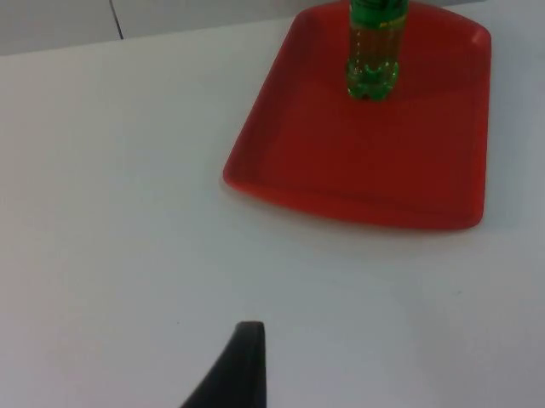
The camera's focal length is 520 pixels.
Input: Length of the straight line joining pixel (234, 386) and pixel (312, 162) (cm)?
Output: It comes to 47.1 cm.
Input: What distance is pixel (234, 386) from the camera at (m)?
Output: Maybe 0.087 m.
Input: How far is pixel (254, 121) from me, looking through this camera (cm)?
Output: About 57.7 cm from the camera.
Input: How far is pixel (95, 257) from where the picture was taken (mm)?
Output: Roughly 483 mm.
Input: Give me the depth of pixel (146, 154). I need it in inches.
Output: It's roughly 22.4 in from the lens.
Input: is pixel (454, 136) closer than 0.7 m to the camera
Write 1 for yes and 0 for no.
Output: 1
